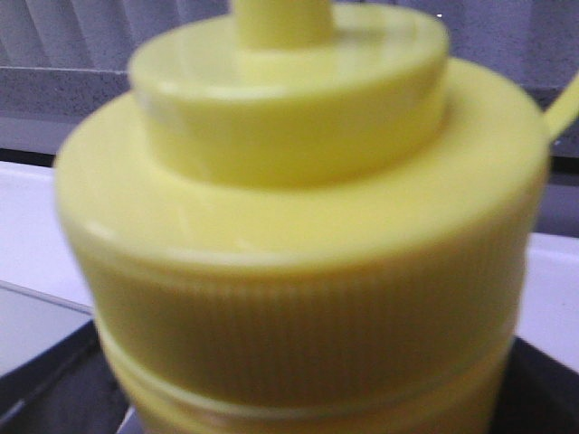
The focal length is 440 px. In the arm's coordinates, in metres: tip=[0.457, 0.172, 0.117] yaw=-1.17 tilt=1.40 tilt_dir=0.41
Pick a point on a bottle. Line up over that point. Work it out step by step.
Bottle: at (298, 212)
Spot straight below the gripper: (298, 328)
Gap right in the image ≈ 0.006 m
Gap up in the image ≈ -0.039 m (measured parallel to the ground, though from here the point appears above the landing spot)
Image right, in the arm's axes = (cos(yaw), sin(yaw)) = (cos(-1.17), sin(-1.17)) = (0.390, -0.921)
Image up, in the arm's axes = (-sin(yaw), cos(yaw)) = (0.921, 0.390)
Move = gap right × image right + gap up × image up = 0.006 × (0.390, -0.921) + (-0.039) × (0.921, 0.390) = (-0.034, -0.021) m
New position = tip + move = (0.457, 0.172) + (-0.034, -0.021) = (0.423, 0.151) m
Length of the move = √((-0.034)² + (-0.021)²) = 0.040 m
Lined up to begin with (within 0.02 m)? 0.040 ≥ 0.02, so no
